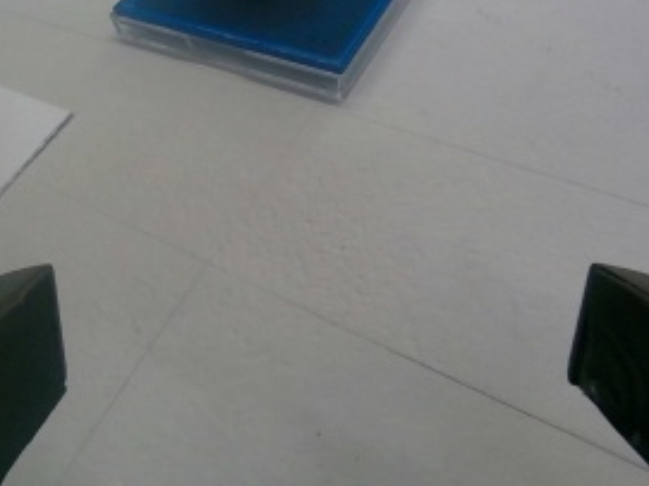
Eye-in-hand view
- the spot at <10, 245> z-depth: 0.210 meters
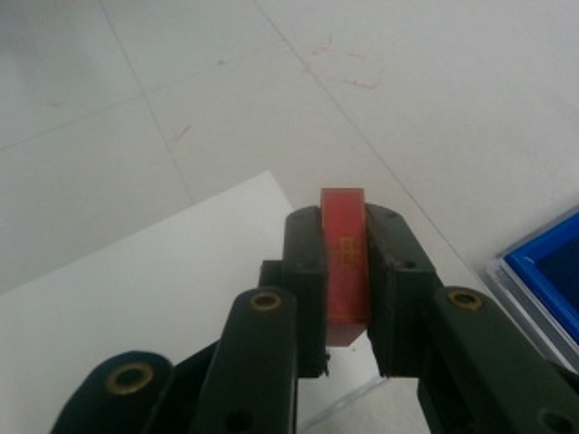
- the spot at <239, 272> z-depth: 0.172 meters
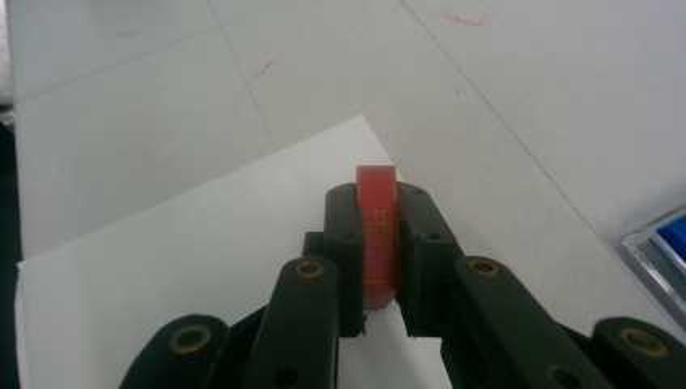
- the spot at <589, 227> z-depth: 0.128 meters
